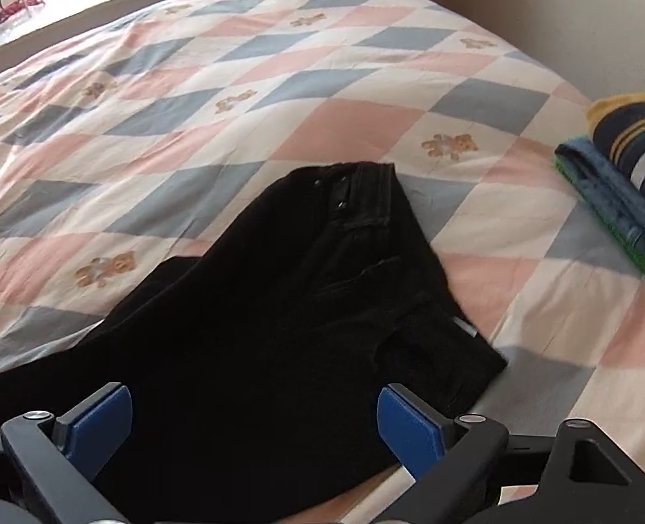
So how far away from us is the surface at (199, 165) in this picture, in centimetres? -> 65.9 cm
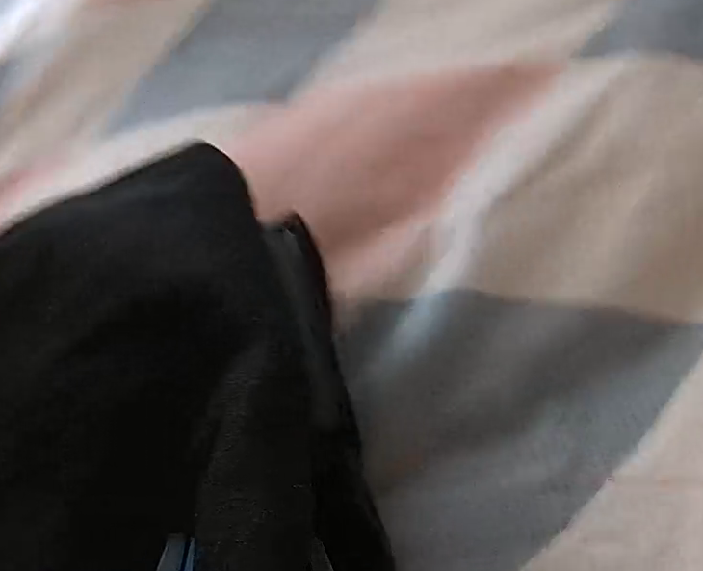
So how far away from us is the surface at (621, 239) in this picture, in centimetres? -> 24.8 cm
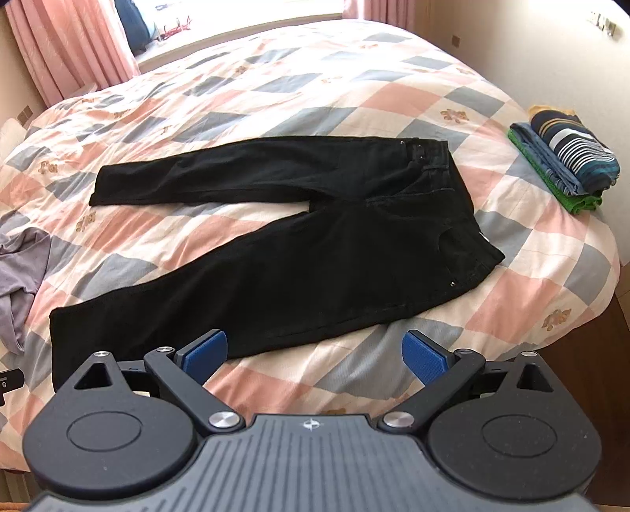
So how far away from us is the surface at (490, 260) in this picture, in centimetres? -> 41.5 cm
